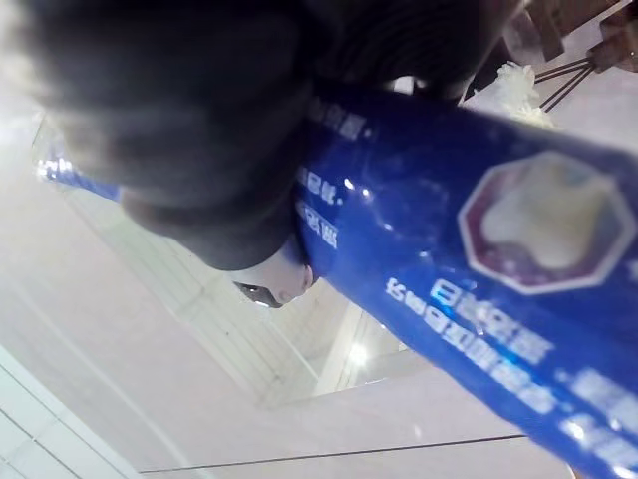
The surface at x=486, y=399 and the surface at x=129, y=340: which is further from the camera?
=> the surface at x=129, y=340
Please report the distance between the lens and the tube at x=449, y=250.
=> 5.9 cm
Which lies at a shorter distance from the camera: the surface at x=416, y=235 or the surface at x=276, y=253?
=> the surface at x=416, y=235
